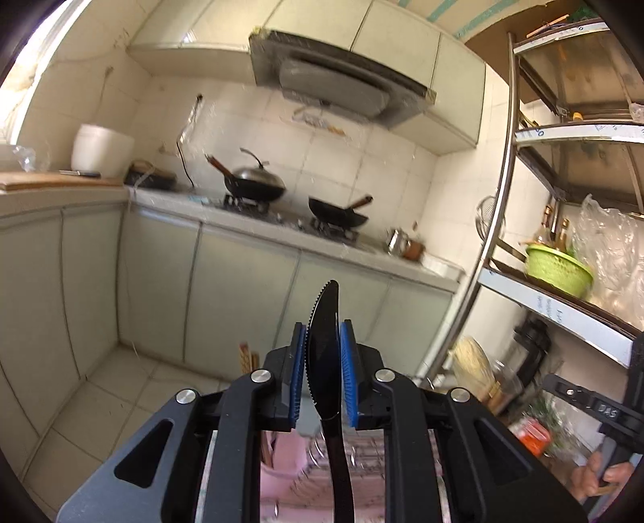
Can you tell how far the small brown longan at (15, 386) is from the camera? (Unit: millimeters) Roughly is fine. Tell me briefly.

No small brown longan in view, so I can't say.

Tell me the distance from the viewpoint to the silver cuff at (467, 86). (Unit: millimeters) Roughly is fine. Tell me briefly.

I can't see the silver cuff here.

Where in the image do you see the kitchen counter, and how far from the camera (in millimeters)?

(277, 233), 873 mm

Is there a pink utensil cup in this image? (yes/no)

Yes.

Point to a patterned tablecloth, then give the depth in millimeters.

I can't answer that: there isn't a patterned tablecloth in the photo.

